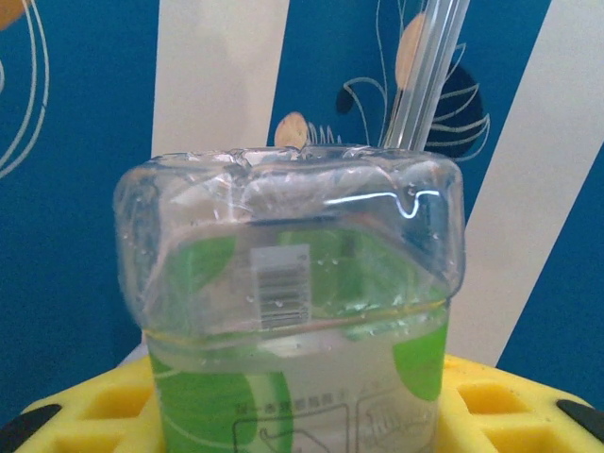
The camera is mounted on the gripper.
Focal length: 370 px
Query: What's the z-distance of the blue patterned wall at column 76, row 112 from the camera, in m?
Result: About 0.249 m.
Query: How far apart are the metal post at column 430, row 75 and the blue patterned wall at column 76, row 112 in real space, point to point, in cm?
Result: Just about 45.7 cm.
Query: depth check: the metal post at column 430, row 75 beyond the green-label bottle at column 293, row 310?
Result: yes
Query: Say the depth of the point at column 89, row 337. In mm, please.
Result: 321 mm.
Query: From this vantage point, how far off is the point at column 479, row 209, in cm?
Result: 52.9 cm from the camera.
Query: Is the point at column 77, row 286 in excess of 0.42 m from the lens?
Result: no
